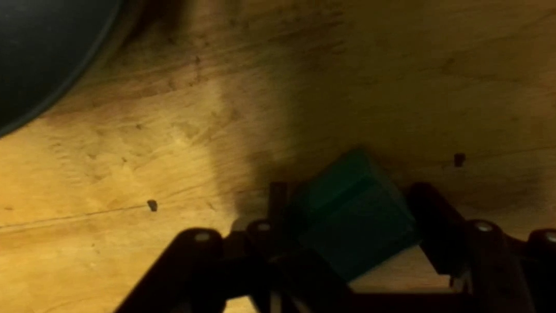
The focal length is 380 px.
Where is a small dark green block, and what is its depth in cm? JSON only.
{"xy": [348, 215], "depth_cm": 13.8}
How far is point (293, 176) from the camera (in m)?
0.165
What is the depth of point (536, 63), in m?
0.139
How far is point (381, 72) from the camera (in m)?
0.145
